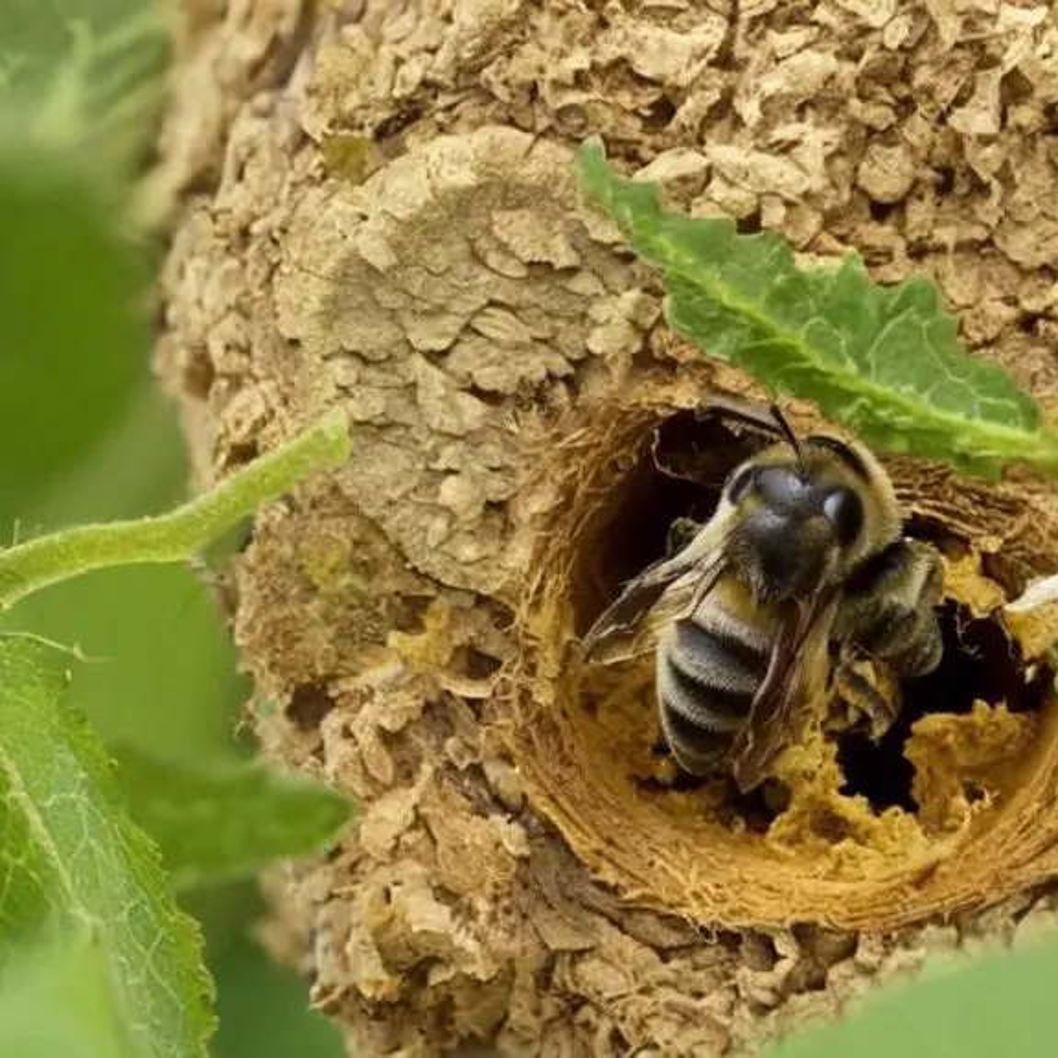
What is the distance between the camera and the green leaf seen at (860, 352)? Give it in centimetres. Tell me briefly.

About 10.1 cm from the camera.

